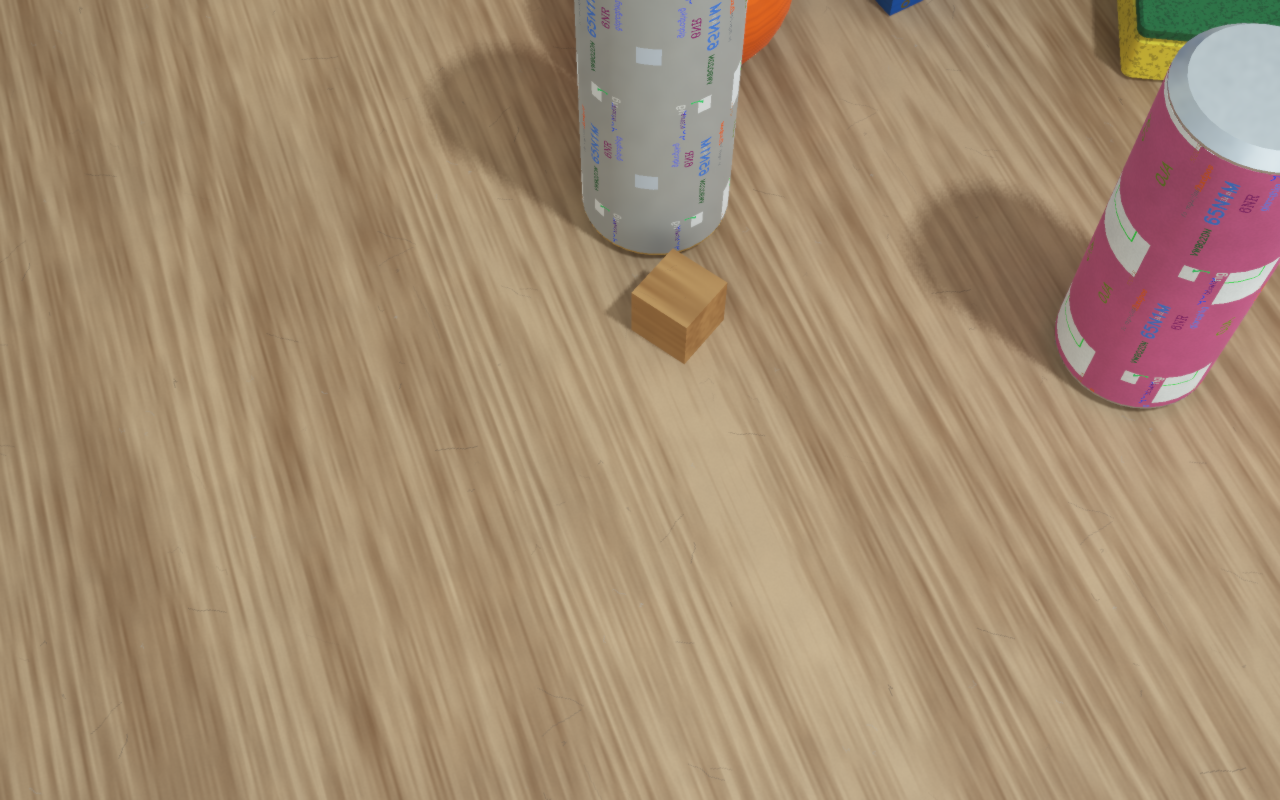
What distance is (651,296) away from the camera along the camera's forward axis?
50.4cm

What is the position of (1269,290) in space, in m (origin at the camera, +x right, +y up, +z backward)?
(0.223, 0.039, -0.535)

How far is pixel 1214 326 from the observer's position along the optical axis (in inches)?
18.25

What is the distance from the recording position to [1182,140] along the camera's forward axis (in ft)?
1.338

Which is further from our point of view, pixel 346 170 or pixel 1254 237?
pixel 346 170

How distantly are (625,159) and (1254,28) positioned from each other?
0.192m

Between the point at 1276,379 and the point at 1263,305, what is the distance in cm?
3.0

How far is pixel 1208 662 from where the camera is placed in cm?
46.6

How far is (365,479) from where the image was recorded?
1.625 feet

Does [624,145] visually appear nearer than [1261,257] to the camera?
No

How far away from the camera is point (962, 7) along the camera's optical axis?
60.2 cm

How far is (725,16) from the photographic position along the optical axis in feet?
1.457

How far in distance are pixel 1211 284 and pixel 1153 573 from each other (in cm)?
9.7

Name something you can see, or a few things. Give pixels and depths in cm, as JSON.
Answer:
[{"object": "can", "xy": [1183, 227], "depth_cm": 42.7}]

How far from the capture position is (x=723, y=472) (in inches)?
19.59

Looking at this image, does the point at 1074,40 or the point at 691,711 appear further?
the point at 1074,40

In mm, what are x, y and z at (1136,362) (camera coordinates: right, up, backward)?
(159, 12, -484)

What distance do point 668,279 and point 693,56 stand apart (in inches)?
3.34
